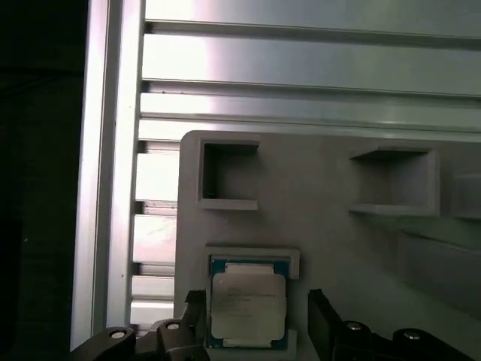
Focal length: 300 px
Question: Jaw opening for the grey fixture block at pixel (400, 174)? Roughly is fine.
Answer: I'd say 5 cm.

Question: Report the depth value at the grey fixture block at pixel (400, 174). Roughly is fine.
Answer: It's 18 cm away.

